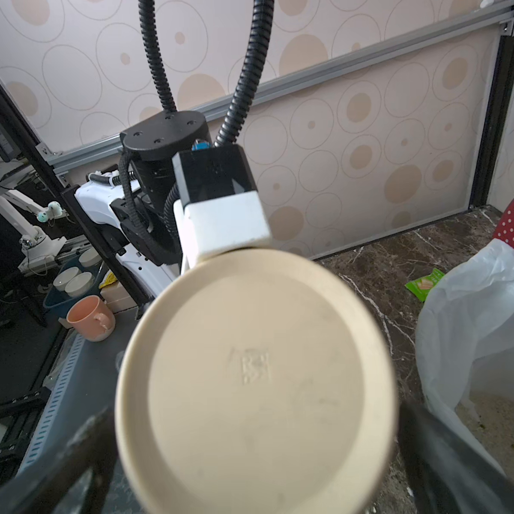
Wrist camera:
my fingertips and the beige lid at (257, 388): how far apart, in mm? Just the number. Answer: 22
